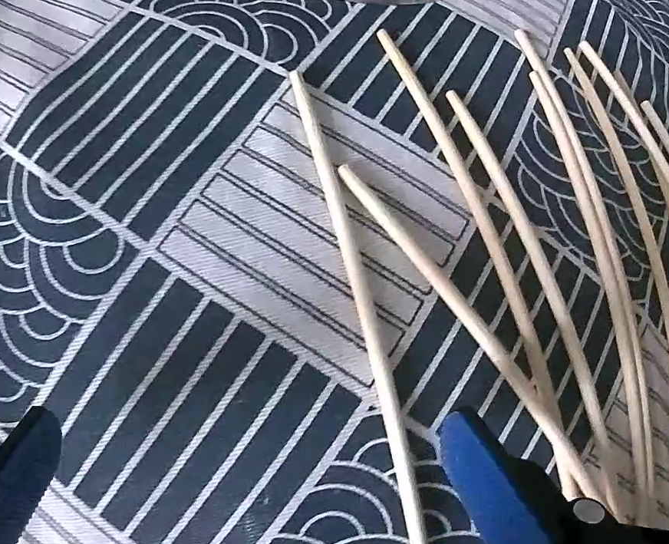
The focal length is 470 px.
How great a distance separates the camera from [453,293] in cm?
13.5

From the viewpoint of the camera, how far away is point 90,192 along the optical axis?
0.130 metres

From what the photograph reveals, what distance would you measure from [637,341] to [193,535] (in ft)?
0.514

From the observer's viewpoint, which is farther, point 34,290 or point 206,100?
point 206,100

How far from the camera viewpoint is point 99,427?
115 mm

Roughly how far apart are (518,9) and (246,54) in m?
0.124

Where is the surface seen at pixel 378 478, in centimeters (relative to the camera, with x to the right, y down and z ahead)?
(1.4, 5.7, 12.3)

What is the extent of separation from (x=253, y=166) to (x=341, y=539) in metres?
0.112

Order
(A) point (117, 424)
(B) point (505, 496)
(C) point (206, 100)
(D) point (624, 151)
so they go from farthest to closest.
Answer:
(D) point (624, 151)
(C) point (206, 100)
(A) point (117, 424)
(B) point (505, 496)

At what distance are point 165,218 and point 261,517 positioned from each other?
0.296ft

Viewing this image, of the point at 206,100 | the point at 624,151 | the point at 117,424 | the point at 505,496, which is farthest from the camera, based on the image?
the point at 624,151

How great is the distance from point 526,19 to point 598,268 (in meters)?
0.111

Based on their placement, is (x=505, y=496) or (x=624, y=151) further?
(x=624, y=151)

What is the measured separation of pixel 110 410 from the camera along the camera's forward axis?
116 mm

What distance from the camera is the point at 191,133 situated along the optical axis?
0.461 ft

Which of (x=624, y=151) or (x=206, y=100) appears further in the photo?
(x=624, y=151)

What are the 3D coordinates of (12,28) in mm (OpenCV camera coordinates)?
(-128, -104, 143)

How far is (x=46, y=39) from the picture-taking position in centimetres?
14.4

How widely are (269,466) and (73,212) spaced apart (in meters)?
0.096

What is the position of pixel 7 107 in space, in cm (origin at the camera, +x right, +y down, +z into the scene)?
(-11.6, -6.2, 13.4)

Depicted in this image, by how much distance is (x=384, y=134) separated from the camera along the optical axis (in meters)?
0.149

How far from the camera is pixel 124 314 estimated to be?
0.406 feet

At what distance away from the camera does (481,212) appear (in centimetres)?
14.3
